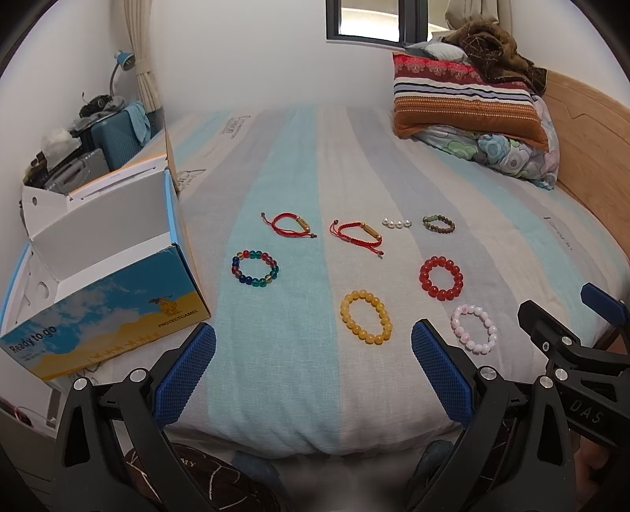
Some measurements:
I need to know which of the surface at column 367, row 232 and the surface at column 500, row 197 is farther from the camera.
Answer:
The surface at column 500, row 197.
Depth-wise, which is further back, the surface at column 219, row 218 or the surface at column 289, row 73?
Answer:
The surface at column 289, row 73.
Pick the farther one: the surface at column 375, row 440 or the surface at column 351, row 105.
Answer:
The surface at column 351, row 105.
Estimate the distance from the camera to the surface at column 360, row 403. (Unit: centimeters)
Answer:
21.1 cm.
